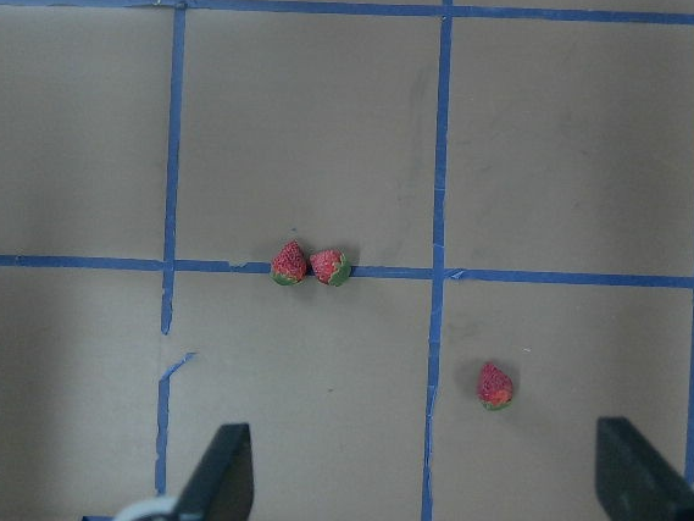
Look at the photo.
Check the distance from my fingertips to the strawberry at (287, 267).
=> ~0.336 m
